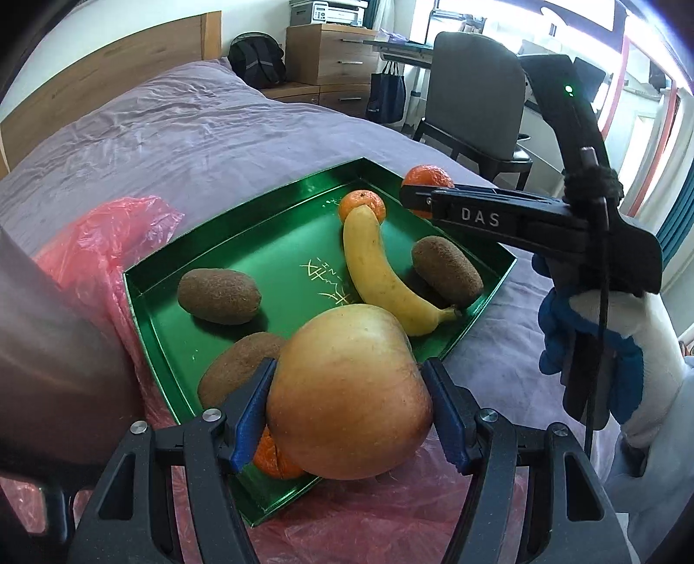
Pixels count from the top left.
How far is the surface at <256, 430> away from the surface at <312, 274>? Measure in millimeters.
Roughly 160 mm
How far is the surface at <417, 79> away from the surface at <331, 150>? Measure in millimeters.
Roughly 1520 mm
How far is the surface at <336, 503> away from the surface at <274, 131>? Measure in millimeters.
Roughly 553 mm
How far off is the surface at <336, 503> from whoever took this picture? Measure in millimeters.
Roughly 113 mm
